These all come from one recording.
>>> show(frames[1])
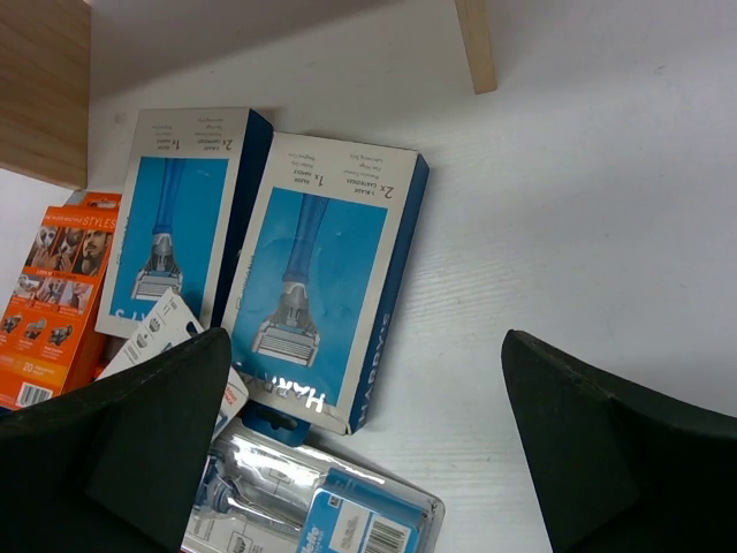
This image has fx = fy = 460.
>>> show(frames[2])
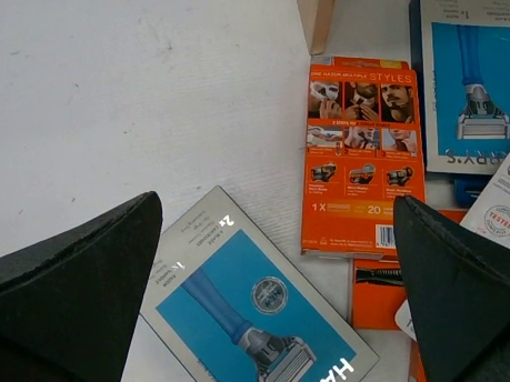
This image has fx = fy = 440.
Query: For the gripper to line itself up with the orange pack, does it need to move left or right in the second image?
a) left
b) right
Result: b
